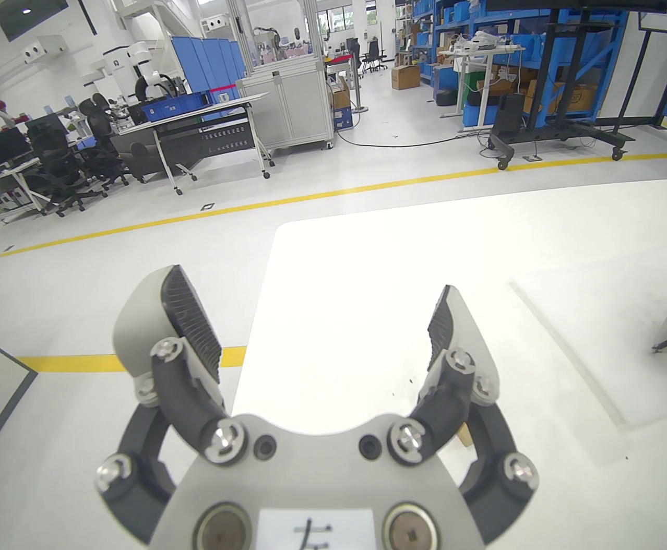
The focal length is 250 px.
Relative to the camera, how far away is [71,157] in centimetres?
282.5

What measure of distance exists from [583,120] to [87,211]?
17.635ft

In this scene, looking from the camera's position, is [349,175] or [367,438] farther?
[349,175]

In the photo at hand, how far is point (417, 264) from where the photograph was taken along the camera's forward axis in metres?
0.391

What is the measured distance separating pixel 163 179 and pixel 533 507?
12.899 feet

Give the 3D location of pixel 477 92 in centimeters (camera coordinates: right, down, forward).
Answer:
(149.9, -189.6, 251.6)

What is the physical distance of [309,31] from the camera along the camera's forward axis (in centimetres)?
235.5

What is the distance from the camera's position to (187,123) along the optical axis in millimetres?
2399

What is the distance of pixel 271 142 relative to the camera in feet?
9.626

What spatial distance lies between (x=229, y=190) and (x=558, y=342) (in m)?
2.670

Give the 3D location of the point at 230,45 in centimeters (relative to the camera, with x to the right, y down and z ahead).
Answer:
(-191.5, -430.9, 434.6)

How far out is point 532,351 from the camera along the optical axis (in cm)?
27.5

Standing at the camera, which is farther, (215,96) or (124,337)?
(215,96)

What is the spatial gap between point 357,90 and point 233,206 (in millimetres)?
3413

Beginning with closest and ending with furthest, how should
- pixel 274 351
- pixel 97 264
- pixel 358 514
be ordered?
pixel 358 514 < pixel 274 351 < pixel 97 264

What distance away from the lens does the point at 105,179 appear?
10.891 ft

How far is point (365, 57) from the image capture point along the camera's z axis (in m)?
5.565

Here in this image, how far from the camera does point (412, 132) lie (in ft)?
9.504

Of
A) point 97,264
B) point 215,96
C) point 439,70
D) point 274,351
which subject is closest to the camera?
point 274,351

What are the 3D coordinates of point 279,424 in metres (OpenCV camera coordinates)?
(-0.058, 0.160, 0.260)

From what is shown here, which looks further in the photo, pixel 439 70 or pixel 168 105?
pixel 439 70

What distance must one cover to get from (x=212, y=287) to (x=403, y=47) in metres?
6.749

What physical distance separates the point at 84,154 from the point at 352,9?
5887 mm
